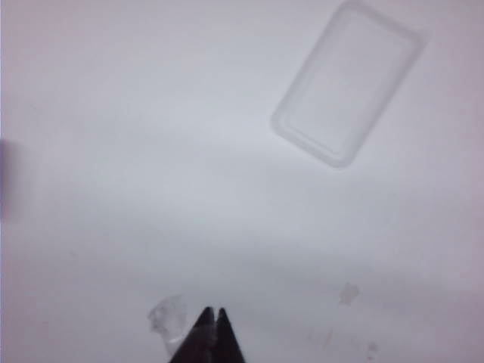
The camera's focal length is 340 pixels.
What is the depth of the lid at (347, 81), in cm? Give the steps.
True size ≈ 12.2 cm
Edges: (305, 151), (386, 17)
Size in the image = √((386 − 305)² + (151 − 17)²) = 157 px
Depth = focal length × true size / size in the image = 340 × 12.2 / 157 = 26.4 cm
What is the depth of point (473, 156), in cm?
26.1
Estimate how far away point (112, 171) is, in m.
0.29
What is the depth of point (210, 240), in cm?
27.7
